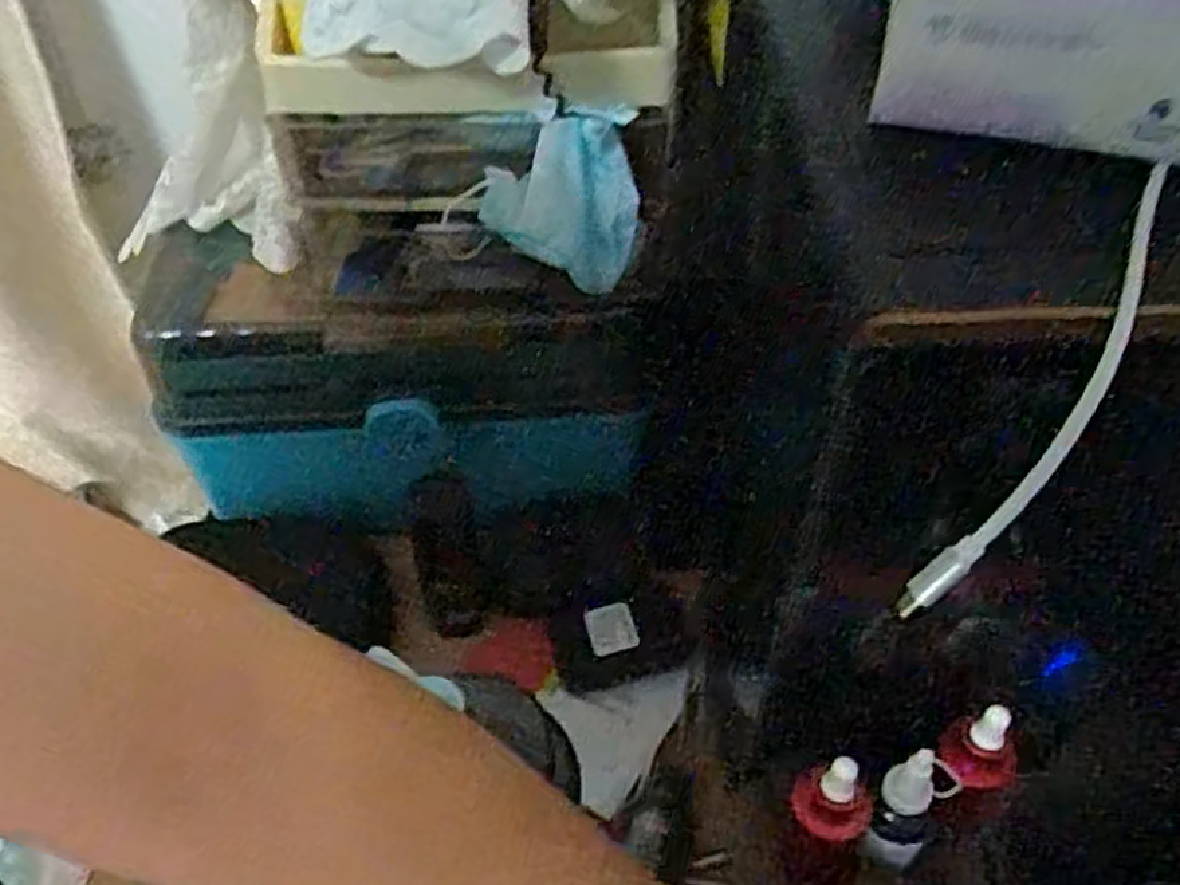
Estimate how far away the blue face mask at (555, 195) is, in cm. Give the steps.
Opposite edges: (589, 110), (590, 295)
Real size ≈ 9.8 cm
Size in pixels = sqrt((590 - 589)^2 + (295 - 110)^2) = 185 px
Focal length ≈ 1020 px
Distance from the camera = focal length * real size / size in pixels = 1020 * 9.8 / 185 = 54.0 cm
